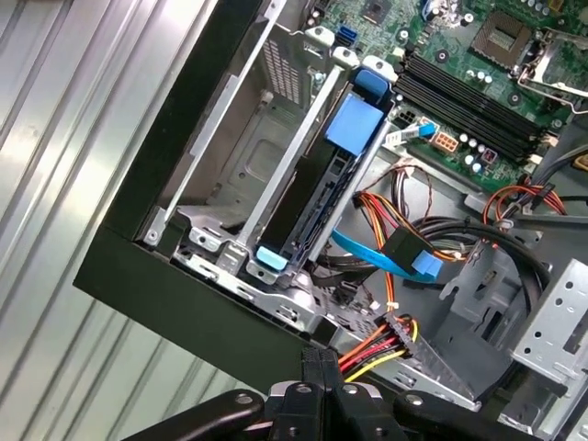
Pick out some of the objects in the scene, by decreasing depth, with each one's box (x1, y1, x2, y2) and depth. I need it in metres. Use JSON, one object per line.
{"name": "green motherboard", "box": [322, 0, 588, 191], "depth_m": 0.321}
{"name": "black RAM slot", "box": [395, 76, 533, 162], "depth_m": 0.319}
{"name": "CPU socket", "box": [471, 11, 532, 70], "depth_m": 0.317}
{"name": "black RAM slot", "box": [405, 56, 542, 141], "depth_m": 0.315}
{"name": "silver metal bracket", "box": [518, 28, 588, 115], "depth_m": 0.314}
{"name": "silver metal bracket", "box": [177, 206, 243, 254], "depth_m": 0.199}
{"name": "silver metal bracket", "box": [217, 241, 249, 276], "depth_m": 0.198}
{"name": "silver metal bracket", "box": [245, 259, 279, 286], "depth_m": 0.194}
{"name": "silver metal bracket", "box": [237, 66, 343, 246], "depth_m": 0.194}
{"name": "silver metal bracket", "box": [512, 260, 588, 384], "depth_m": 0.188}
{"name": "silver metal bracket", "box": [142, 207, 166, 246], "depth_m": 0.185}
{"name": "silver metal bracket", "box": [174, 253, 323, 333], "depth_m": 0.185}
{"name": "silver metal bracket", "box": [332, 47, 360, 69], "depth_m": 0.185}
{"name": "silver metal bracket", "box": [361, 55, 398, 85], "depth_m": 0.185}
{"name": "silver metal bracket", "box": [375, 361, 481, 412], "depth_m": 0.185}
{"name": "silver metal bracket", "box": [304, 27, 335, 51], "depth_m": 0.184}
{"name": "silver metal bracket", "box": [152, 0, 287, 241], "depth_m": 0.182}

